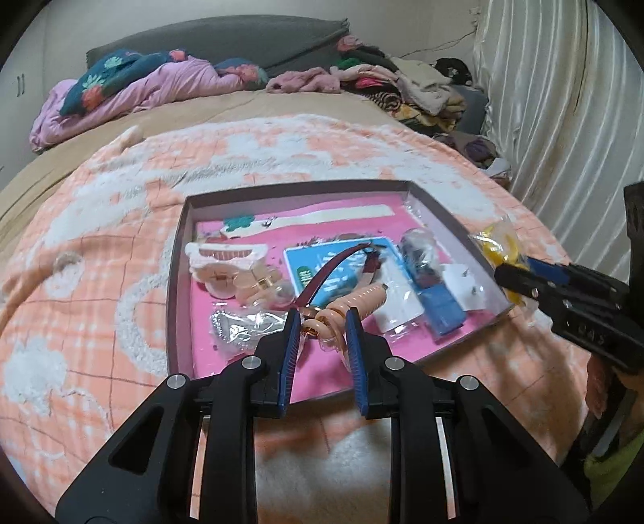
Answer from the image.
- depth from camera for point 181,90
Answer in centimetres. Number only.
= 90.9
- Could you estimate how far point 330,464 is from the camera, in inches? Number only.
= 4.7
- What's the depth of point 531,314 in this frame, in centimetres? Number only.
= 21.7
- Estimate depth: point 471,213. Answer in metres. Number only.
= 0.374
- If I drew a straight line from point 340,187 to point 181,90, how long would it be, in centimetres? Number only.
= 122.4
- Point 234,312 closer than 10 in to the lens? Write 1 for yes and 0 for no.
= 1
